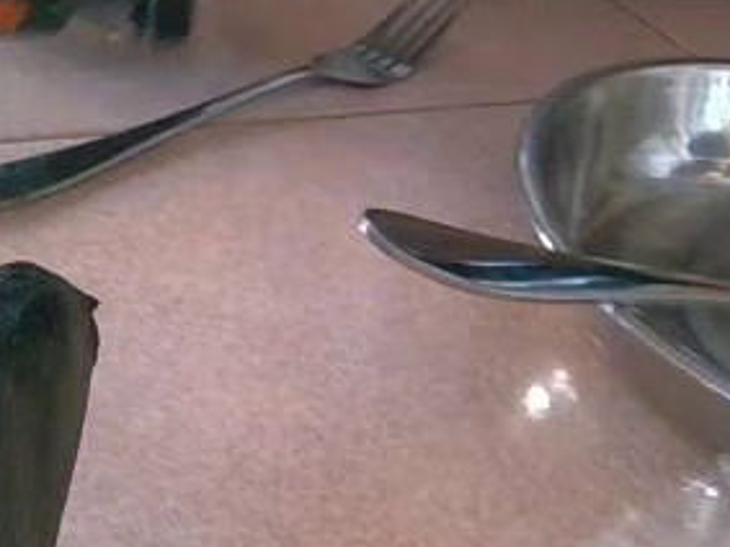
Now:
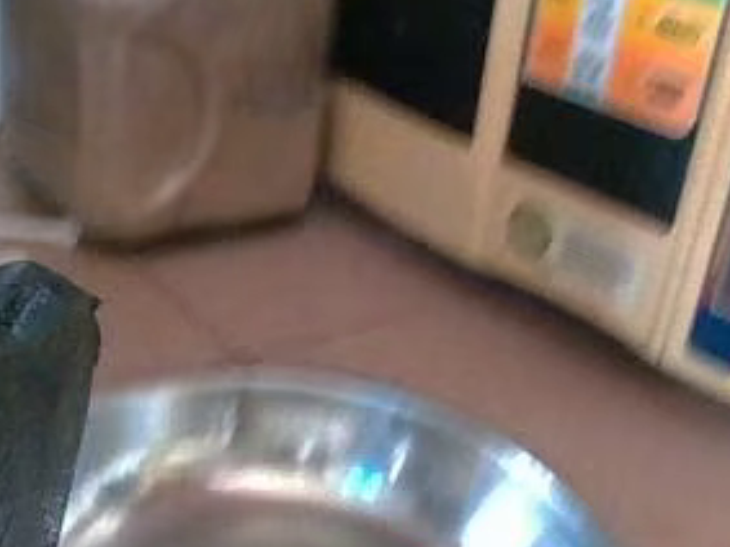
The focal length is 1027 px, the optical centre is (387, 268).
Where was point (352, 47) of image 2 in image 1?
out of view
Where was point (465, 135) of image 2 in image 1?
out of view
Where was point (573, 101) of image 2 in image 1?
out of view
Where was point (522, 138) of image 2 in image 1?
out of view
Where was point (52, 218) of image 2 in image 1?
out of view
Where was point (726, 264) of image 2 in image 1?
out of view
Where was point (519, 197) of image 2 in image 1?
out of view
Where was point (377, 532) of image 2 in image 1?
out of view
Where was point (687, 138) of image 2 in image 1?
out of view
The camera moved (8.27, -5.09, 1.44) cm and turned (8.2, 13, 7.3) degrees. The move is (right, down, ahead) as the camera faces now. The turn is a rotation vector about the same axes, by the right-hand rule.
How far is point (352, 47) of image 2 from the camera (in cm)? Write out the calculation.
Match in image 1: out of view, so can't triangulate
Estimated depth ≈ 42.8 cm
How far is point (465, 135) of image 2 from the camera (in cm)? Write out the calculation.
Match in image 1: out of view, so can't triangulate
Estimated depth ≈ 38.7 cm
